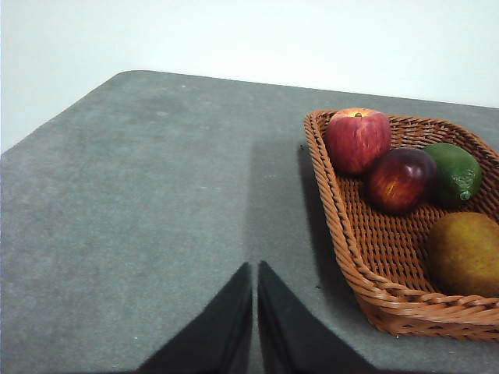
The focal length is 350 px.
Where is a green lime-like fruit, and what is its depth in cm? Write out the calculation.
Location: (453, 171)
Edges: (449, 143), (459, 207)
Apparent span = sqrt((459 - 449)^2 + (207 - 143)^2) = 65 px
True span ≈ 6.8 cm
Depth = focal length * true span / apparent span = 350 * 6.8 / 65 = 36.6 cm
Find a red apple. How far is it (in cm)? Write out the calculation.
Location: (359, 138)
Edges: (357, 107), (357, 174)
Apparent span = 174 - 107 = 67 px
True span ≈ 7.4 cm
Depth = focal length * true span / apparent span = 350 * 7.4 / 67 = 38.7 cm
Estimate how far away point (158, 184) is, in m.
0.373
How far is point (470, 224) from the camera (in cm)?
25.7
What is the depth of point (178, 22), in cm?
65.2
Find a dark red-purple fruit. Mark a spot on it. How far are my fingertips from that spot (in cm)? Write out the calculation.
Where the fingertips would meet: at (258, 272), depth ≈ 12.3 cm
Dark red-purple fruit: at (401, 180), depth ≈ 31.7 cm
Ahead = object depth - fingertip depth = 31.7 - 12.3 = 19.4 cm
Right of the fingertips ≈ 13.0 cm
Down from the fingertips ≈ -3.6 cm
Total distance = sqrt(ahead^2 + right^2 + down^2) = sqrt(19.4^2 + 13.0^2 + (-3.6)^2) = 23.6 cm
